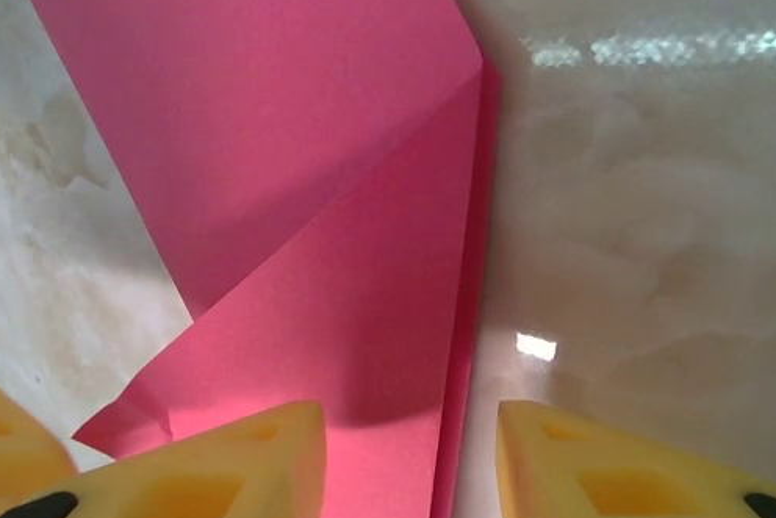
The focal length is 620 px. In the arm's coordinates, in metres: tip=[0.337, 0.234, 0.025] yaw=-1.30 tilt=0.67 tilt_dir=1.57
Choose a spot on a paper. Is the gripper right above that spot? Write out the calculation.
Paper: at (257, 27)
Spot straight below the gripper: (467, 383)
Offset right in the image ≈ -0.044 m
Offset up in the image ≈ 0.058 m
Image right, in the arm's axes = (cos(yaw), sin(yaw)) = (cos(-1.30), sin(-1.30)) = (0.267, -0.964)
Image up, in the arm's axes = (-sin(yaw), cos(yaw)) = (0.964, 0.267)
Move = offset right × image right + offset up × image up = -0.044 × (0.267, -0.964) + 0.058 × (0.964, 0.267) = (0.044, 0.058) m
Target = tip + move = (0.337, 0.234) + (0.044, 0.058) = (0.381, 0.292) m
Length of the move = √(0.044² + 0.058²) = 0.073 m
Lined up (within 0.02 m)? 0.073 ≥ 0.02, so no
